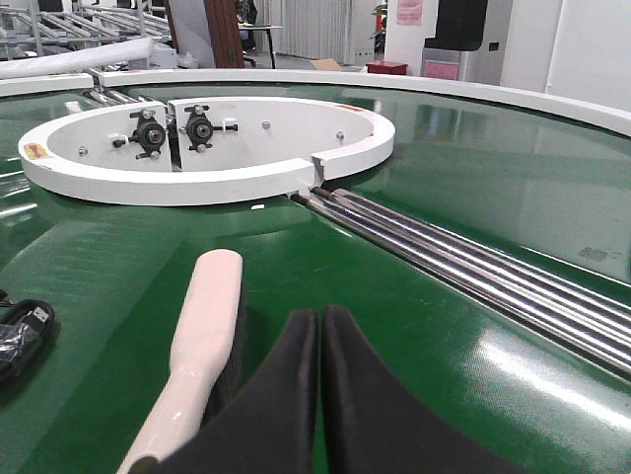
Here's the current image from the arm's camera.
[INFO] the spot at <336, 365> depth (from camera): 0.089m
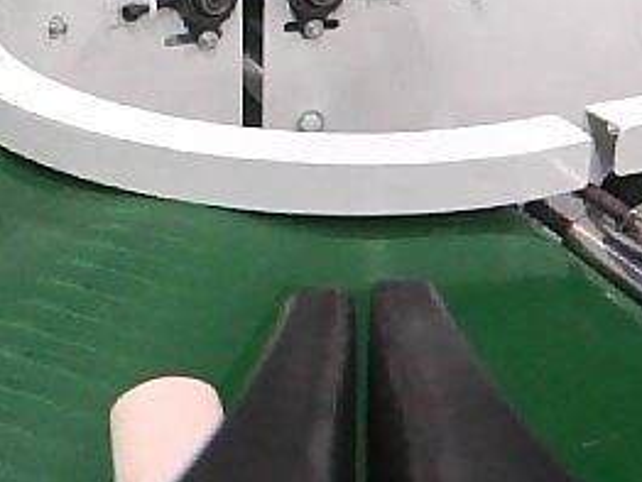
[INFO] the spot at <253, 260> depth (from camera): 0.626m
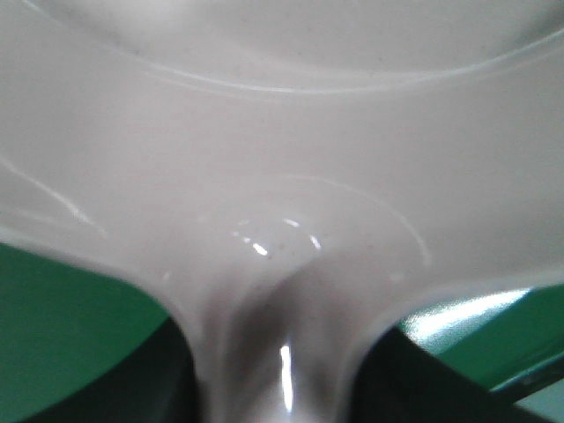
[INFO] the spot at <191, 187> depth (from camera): 0.115m
